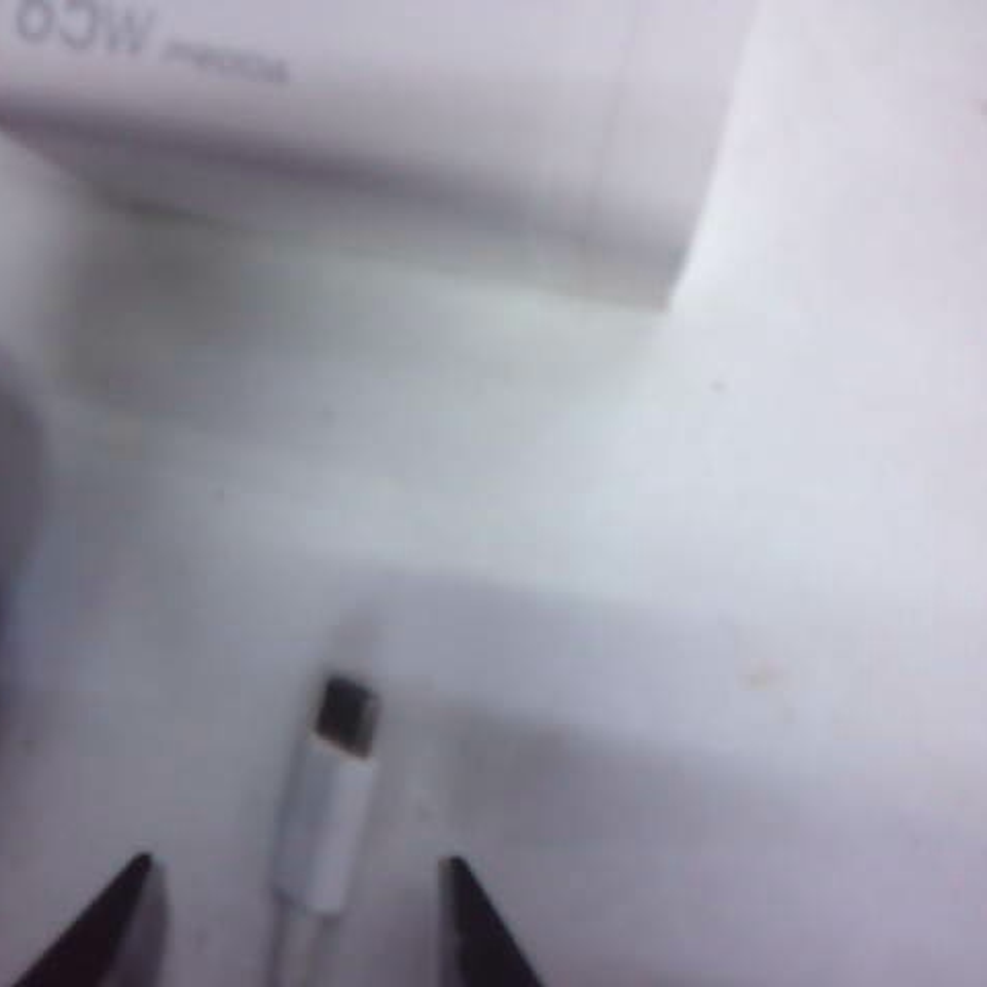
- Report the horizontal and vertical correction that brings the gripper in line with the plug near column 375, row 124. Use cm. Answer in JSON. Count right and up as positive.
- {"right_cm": 0.8, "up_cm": 6.8}
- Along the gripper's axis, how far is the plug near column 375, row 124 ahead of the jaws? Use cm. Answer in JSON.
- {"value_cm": 1.9}
